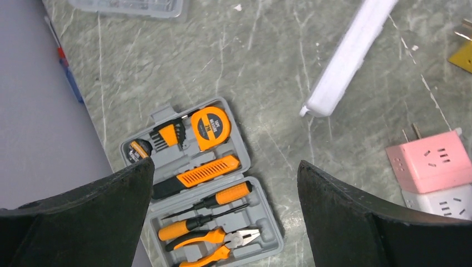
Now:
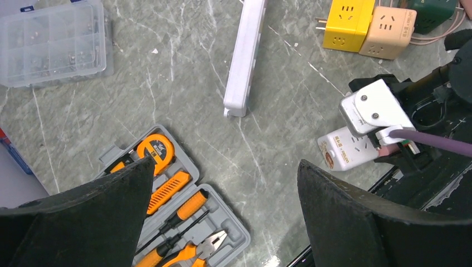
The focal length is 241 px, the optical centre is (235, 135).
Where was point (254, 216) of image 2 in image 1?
[292, 224]
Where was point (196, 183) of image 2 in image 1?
[244, 174]
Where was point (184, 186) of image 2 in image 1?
[230, 172]
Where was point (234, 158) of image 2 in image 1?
[292, 158]
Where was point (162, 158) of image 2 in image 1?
[216, 136]
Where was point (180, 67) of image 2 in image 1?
[262, 36]
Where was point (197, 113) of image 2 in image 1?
[266, 96]
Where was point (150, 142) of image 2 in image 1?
[207, 115]
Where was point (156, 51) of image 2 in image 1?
[239, 8]
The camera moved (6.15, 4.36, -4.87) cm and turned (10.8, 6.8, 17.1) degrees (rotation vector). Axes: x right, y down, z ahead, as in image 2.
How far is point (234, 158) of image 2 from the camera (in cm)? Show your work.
In image 1: (292, 158)
Lens distortion: small
Without the rotation = (292, 158) rotated by (-10.8, -6.8, -17.1) degrees = (275, 190)
Parallax in x = 275 - 234 = 41 px
Pixels from centre = 275 - 235 = 40 px
Depth = (focal length × move right - pixels from centre × move ahead) / parallax = (241 × 6.15 - 40 × (-4.87)) / 41 = (1482.15 - (-194.8)) / 41 = 1676.95 / 41 = 40.9 cm
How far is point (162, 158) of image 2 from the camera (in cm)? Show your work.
In image 1: (216, 136)
Lens distortion: small
Without the rotation = (216, 136) rotated by (-10.8, -6.8, -17.1) degrees = (195, 192)
Parallax in y = 192 - 158 = 34 px
Pixels from centre = 192 - 135 = 57 px
Depth = (focal length × move down - pixels from centre × move ahead) / parallax = (241 × 4.36 - 57 × (-4.87)) / 34 = (1050.76 - (-277.59)) / 34 = 1328.35 / 34 = 39.1 cm
